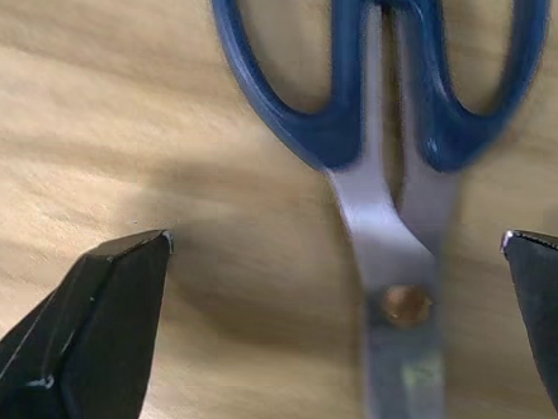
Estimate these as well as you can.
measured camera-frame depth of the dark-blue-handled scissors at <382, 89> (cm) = 11.5
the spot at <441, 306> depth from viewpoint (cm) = 11.2
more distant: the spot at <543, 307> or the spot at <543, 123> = spot at <543, 123>
